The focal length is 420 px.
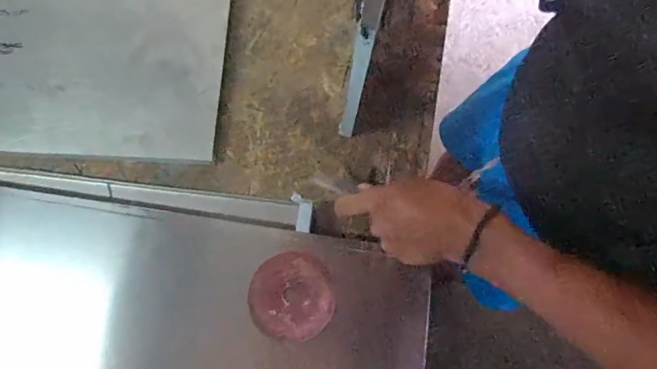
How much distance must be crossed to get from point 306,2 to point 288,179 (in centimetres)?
25.5

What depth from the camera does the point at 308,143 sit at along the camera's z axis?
541 mm

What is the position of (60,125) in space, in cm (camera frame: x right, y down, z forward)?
(-34.8, -7.7, 54.9)

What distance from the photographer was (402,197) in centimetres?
40.3

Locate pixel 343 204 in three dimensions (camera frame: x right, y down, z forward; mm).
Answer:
(15, 21, 430)

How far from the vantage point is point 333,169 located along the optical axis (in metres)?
0.535

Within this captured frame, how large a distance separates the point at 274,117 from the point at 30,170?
1.028 ft

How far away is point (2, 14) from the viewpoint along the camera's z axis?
23.04 inches

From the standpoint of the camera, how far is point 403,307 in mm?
1356

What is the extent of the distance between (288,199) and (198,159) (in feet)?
0.416

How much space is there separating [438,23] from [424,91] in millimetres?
101

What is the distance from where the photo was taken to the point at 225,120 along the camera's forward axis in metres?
0.551

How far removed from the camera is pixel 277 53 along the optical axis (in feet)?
1.880

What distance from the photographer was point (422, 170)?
1.744ft

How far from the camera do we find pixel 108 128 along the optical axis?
54.9 cm

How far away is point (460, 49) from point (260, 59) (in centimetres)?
110.9

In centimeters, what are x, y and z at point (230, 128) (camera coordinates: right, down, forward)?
(-12.7, -7.2, 55.0)

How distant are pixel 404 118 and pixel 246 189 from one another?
0.721ft
